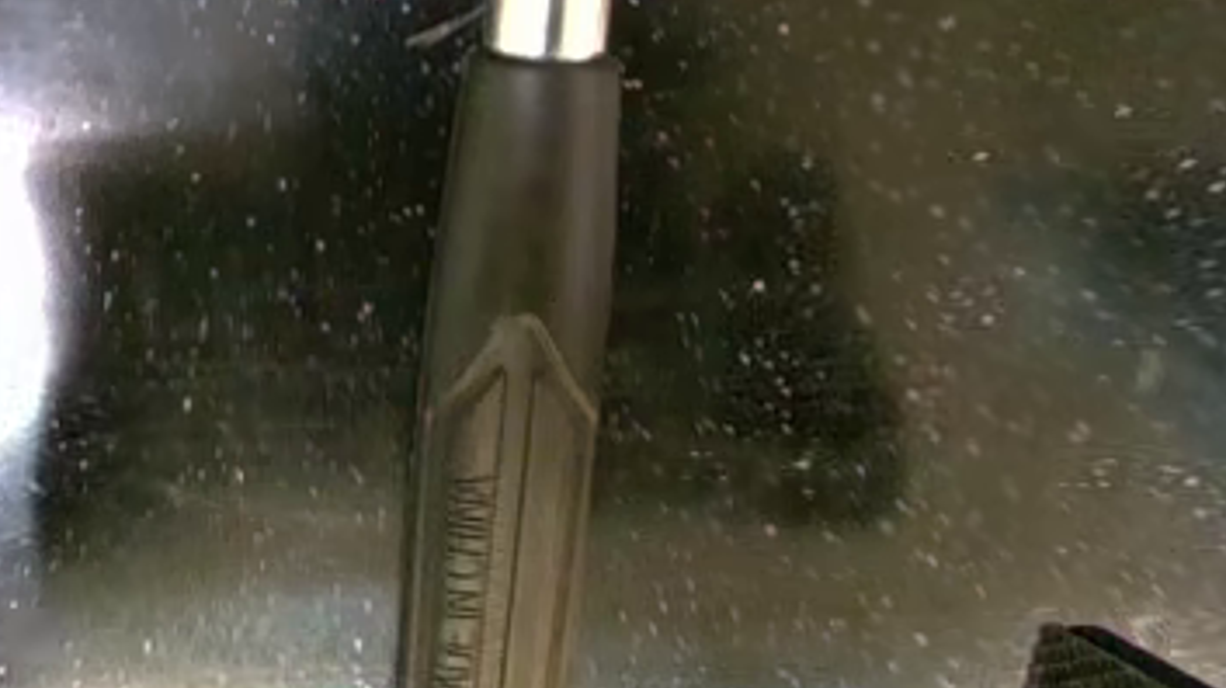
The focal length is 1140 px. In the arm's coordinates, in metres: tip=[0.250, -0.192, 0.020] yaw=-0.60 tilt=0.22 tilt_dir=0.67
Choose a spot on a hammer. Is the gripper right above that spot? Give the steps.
Hammer: at (512, 446)
Going straight down, the gripper lands at: (500, 643)
Offset right in the picture: about 0.001 m
Offset up in the picture: about 0.019 m
Picture right, in the arm's axes = (cos(yaw), sin(yaw)) = (cos(-0.60), sin(-0.60)) = (0.825, -0.565)
Picture up, in the arm's axes = (-sin(yaw), cos(yaw)) = (0.565, 0.825)
Move = offset right * picture right + offset up * picture up = 0.001 * (0.825, -0.565) + 0.019 * (0.565, 0.825) = (0.012, 0.015) m
Goal = tip + move = (0.250, -0.192) + (0.012, 0.015) = (0.262, -0.177) m
Distance to move = sqrt(0.012^2 + 0.015^2) = 0.019 m
Lined up (within 0.02 m)? 0.019 < 0.02, so yes
